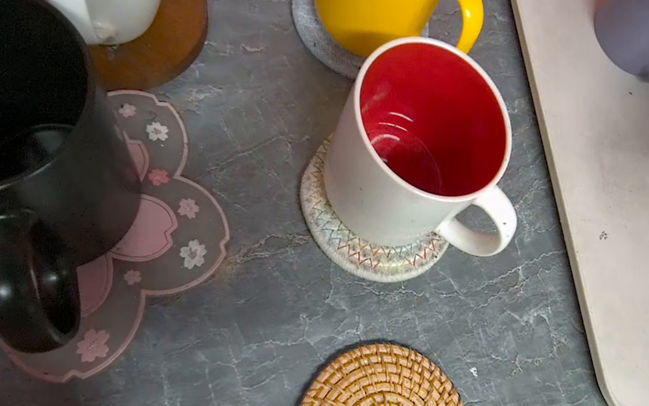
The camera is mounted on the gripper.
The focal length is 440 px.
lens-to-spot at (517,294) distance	288 mm
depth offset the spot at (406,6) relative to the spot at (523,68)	-92 mm
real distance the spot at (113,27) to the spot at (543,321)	311 mm
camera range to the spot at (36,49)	204 mm
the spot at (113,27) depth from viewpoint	256 mm
